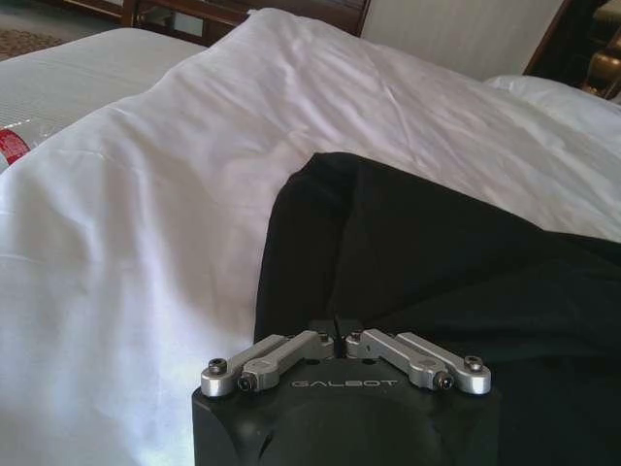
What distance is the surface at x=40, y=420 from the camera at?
0.166 m
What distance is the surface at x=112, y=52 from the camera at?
1.108 m
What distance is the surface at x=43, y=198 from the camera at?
0.235 m
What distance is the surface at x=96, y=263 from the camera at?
0.213 m
